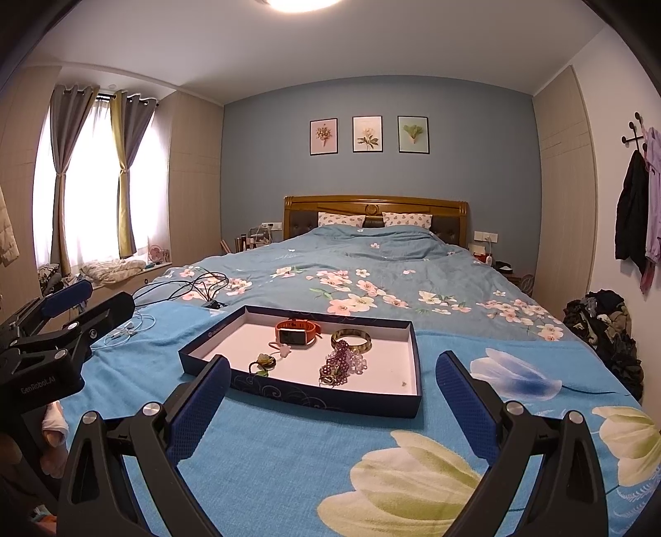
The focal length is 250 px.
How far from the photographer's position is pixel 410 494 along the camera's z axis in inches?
5.56

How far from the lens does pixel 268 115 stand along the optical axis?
2.346 m

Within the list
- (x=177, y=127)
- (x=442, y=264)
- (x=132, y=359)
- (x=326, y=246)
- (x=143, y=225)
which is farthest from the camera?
(x=143, y=225)

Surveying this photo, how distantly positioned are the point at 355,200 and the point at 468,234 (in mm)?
1140

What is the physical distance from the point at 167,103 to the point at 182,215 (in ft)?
4.363

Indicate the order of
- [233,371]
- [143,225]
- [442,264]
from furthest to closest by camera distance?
[143,225] > [442,264] > [233,371]

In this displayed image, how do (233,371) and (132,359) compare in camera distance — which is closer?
(233,371)

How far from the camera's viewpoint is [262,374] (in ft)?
0.952

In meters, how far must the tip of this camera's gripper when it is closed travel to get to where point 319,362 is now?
0.219

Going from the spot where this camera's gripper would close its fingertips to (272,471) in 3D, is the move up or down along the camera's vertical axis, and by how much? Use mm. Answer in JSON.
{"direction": "down", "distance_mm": 119}

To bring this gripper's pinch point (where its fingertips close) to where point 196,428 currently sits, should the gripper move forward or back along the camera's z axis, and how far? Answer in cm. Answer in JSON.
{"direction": "back", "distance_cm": 5.8}

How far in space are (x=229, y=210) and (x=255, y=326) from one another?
2797 millimetres

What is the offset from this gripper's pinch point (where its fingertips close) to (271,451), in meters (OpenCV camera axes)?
(-0.056, 0.112, 0.059)

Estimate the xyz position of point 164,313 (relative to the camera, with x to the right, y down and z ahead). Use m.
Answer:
(-0.366, 0.059, 0.467)

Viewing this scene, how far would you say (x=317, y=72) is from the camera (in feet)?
6.240

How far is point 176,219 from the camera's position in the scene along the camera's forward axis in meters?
2.195

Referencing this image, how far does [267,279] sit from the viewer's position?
99.9cm

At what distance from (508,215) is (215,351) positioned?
2.595 meters

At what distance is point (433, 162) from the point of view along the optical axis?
6.711 ft

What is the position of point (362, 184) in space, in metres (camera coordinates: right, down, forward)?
(0.291, -0.981, 2.305)

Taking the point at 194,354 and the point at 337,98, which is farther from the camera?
the point at 337,98

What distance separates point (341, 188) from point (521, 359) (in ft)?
7.682

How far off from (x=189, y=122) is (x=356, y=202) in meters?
2.063

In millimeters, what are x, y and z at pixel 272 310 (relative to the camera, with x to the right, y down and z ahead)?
(-107, 44, 443)

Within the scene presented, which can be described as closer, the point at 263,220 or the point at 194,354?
the point at 194,354

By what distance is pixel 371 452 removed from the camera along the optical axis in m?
0.190

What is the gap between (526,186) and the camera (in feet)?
5.917
